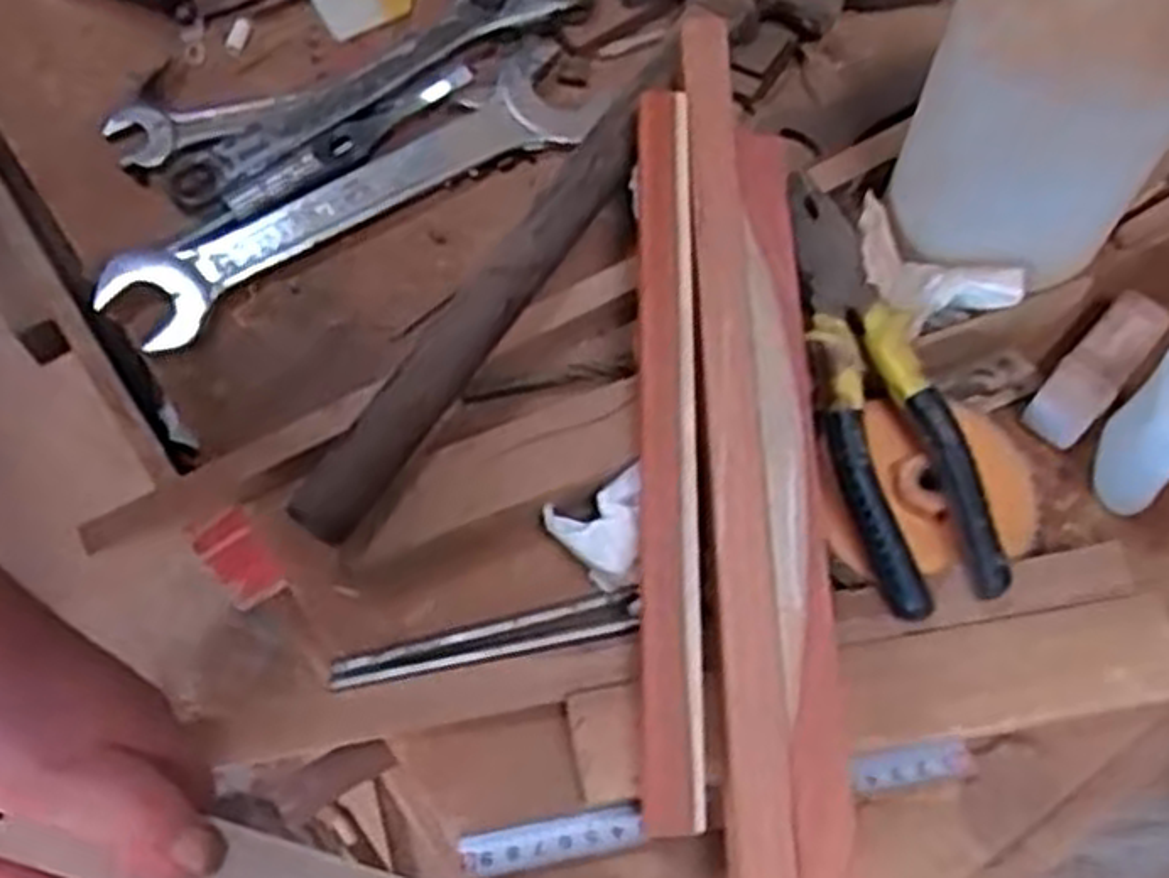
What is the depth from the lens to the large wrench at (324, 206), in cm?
55.8
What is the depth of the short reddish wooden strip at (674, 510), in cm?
45.8
